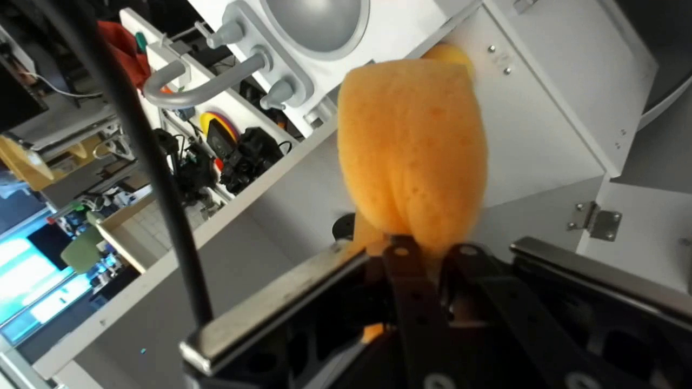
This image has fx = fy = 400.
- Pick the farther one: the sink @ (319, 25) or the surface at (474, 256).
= sink @ (319, 25)
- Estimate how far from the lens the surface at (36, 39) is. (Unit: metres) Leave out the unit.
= 1.627
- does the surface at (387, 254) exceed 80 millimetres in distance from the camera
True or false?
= true
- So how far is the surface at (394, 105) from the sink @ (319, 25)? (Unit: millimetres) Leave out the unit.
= 375
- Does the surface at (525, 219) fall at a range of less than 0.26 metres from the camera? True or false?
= false
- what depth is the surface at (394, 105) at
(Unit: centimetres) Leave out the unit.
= 13.8
